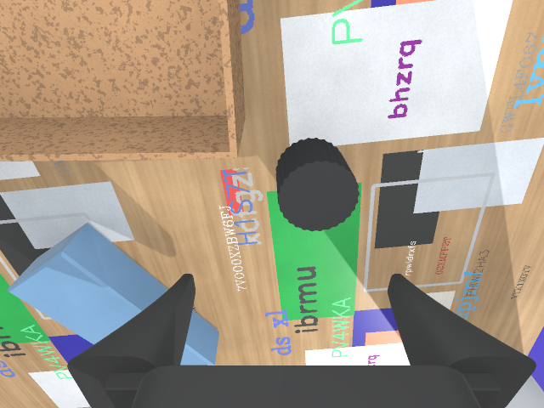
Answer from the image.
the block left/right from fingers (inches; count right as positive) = -3.5
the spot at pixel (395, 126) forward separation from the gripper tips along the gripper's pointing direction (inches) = 0.6
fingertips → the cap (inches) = 2.5
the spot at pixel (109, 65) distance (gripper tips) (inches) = 4.9
